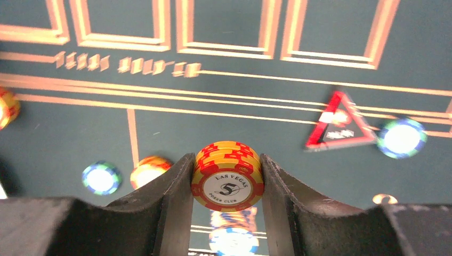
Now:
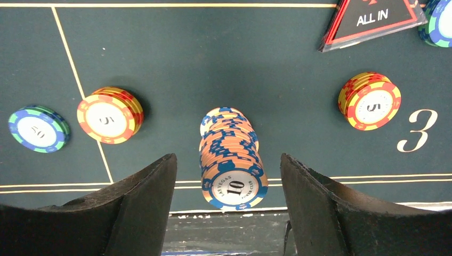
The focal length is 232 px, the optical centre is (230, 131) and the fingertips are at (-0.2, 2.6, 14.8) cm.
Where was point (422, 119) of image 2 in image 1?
[384, 202]
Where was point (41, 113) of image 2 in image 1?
[106, 168]
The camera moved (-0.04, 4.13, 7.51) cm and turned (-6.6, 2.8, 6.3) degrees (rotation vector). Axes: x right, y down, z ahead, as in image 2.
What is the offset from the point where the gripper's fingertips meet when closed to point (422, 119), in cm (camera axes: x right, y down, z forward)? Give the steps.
Same point in image 1: (384, 202)
Lens distortion: small
With the camera's turn undone = (384, 202) rotated by (6.6, -2.8, -6.3) degrees = (370, 156)
Shift in x = 370 - 422 = -52 px
Pixels from centre = 370 - 230 = 140 px
Depth = (focal length * move right - pixels from centre * move ahead) / shift = (232 * (-0.04) - 140 * 7.51) / (-52) = (-9.28 - 1051.4) / (-52) = -1060.68 / (-52) = 20.4 cm
Right of the camera ~ 17.2 cm
Down from the camera ~ -1.0 cm
Offset = (right, down, depth) - fingertips = (17.2, -1.0, 20.4) - (-0.2, 2.6, 14.8) = (17.4, -3.6, 5.6) cm
Between the fingers? no
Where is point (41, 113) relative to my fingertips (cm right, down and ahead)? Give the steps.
Same point in image 1: (106, 168)
Lens distortion: small
With the camera's turn undone = (106, 168) rotated by (6.6, -2.8, -6.3) degrees = (97, 156)
Shift in x = 97 - 41 = 56 px
Pixels from centre = 97 - 230 = -133 px
Depth = (focal length * move right - pixels from centre * move ahead) / shift = (232 * (-0.04) - (-133) * 7.51) / 56 = (-9.28 - (-998.83)) / 56 = 989.55 / 56 = 17.7 cm
Right of the camera ~ -14.6 cm
Down from the camera ~ -1.4 cm
Offset = (right, down, depth) - fingertips = (-14.6, -1.4, 17.7) - (-0.2, 2.6, 14.8) = (-14.4, -4.0, 2.9) cm
Between the fingers? no
